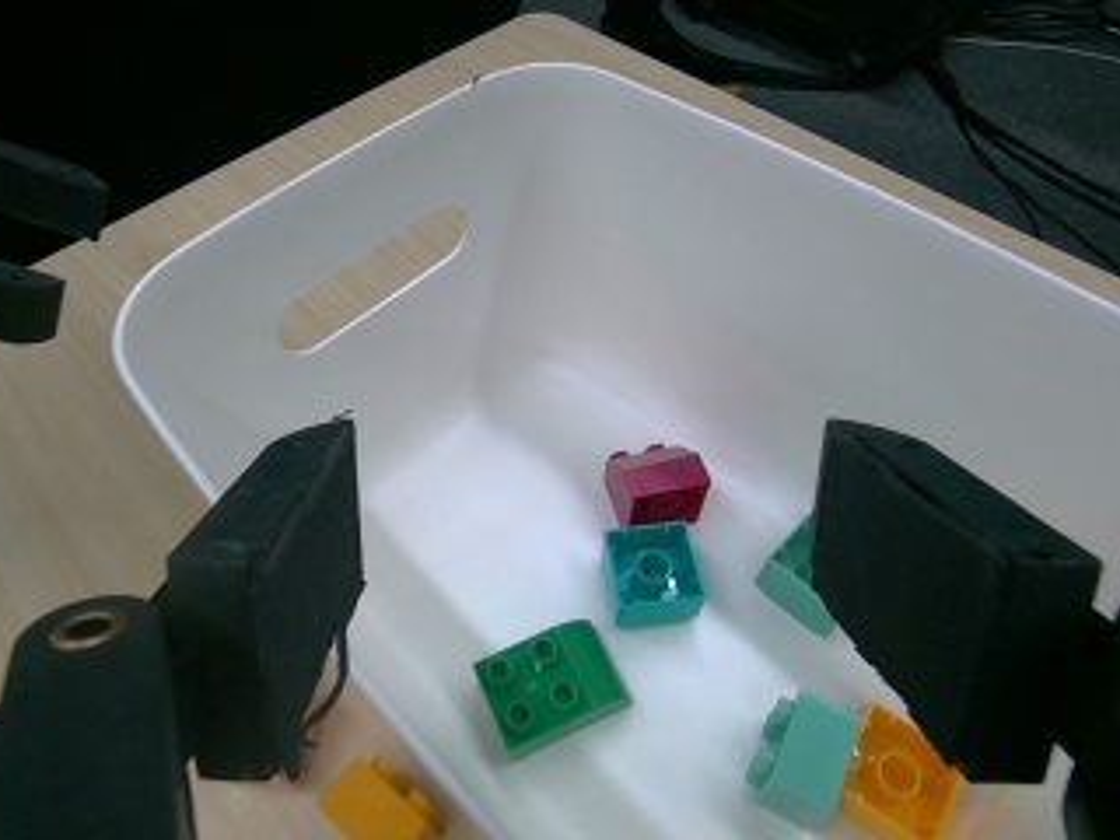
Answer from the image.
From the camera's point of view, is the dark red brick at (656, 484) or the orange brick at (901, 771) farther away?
dark red brick
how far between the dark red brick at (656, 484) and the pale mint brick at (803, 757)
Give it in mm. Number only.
103
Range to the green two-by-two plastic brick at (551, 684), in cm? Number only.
25.8
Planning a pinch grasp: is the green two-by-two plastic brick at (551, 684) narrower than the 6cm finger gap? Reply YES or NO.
YES.
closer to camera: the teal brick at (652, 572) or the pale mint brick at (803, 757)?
pale mint brick
